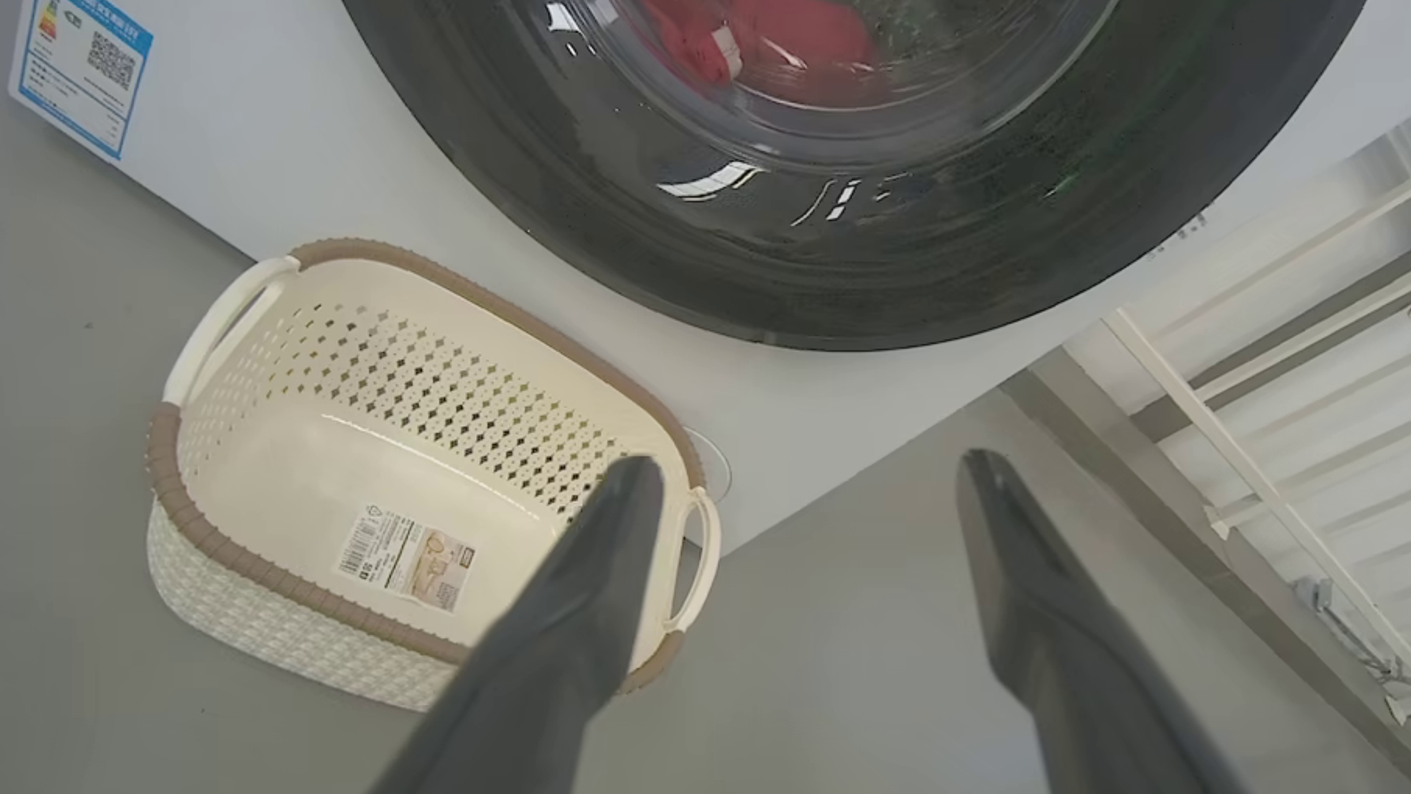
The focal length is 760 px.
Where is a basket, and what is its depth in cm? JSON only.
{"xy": [394, 428], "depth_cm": 53.0}
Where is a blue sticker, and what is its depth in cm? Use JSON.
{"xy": [83, 39], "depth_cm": 42.1}
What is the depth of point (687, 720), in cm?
57.0
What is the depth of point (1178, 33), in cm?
33.4
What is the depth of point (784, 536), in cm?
76.4
